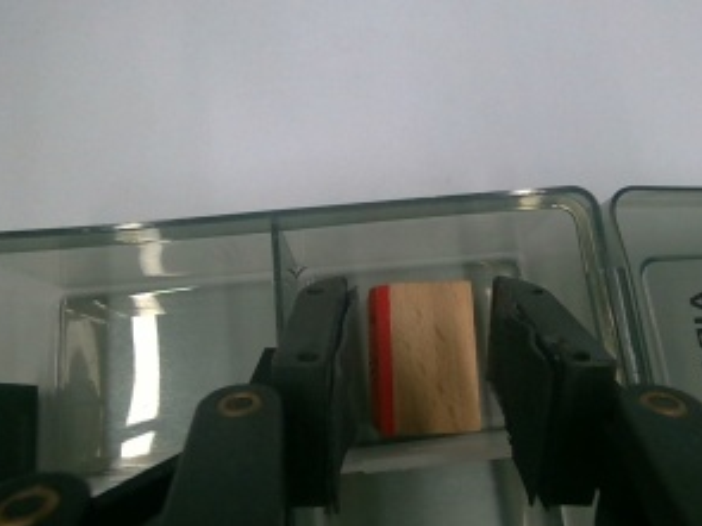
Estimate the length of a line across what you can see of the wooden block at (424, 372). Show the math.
True size ≈ 2.9 cm
Endpoints: (420, 285), (427, 435)
Size in the image = √((427 − 420)² + (435 − 285)²) = 150 px
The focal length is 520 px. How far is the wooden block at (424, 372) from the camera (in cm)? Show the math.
Depth = focal length × true size ÷ size in the image = 520 × 2.9 ÷ 150 = 10.1 cm
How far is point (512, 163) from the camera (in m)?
0.151
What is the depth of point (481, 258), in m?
0.137
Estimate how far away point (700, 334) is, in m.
0.122
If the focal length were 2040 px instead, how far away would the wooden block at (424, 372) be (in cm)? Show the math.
Depth = focal length × true size ÷ size in the image = 2040 × 2.9 ÷ 150 = 39.4 cm
